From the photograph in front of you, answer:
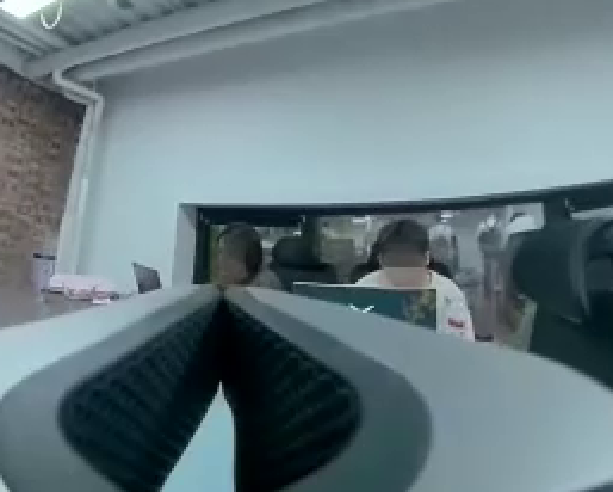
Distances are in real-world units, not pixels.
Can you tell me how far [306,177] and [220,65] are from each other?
3.710ft

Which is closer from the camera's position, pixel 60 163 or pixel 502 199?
pixel 502 199

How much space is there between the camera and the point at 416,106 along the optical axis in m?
2.178

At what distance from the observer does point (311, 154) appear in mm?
2369

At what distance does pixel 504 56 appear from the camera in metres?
2.003

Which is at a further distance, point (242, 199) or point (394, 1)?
point (242, 199)

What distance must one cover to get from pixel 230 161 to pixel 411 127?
1.253 meters

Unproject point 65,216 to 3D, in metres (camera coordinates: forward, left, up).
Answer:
(2.663, 1.988, 0.123)

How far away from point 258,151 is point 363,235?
898mm

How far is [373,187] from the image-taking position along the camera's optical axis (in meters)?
2.293

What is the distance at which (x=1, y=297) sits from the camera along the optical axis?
4.048 feet

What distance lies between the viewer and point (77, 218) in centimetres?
257.8

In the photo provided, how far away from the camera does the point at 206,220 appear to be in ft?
9.190

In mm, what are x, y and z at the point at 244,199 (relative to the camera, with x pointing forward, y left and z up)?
(2489, 421, 307)

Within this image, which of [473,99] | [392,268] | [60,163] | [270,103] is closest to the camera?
[392,268]

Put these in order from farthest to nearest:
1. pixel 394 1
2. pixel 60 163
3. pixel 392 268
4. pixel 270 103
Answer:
1. pixel 60 163
2. pixel 270 103
3. pixel 394 1
4. pixel 392 268

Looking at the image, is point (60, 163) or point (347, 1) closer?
point (347, 1)

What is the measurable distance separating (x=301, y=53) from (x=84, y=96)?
71.76 inches

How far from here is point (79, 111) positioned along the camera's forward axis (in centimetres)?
279.0

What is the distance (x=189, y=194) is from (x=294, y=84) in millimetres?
1120

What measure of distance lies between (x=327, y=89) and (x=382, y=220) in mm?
937

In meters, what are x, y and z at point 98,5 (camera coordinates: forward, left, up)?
(2.037, 1.592, 1.770)

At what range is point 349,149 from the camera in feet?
7.561
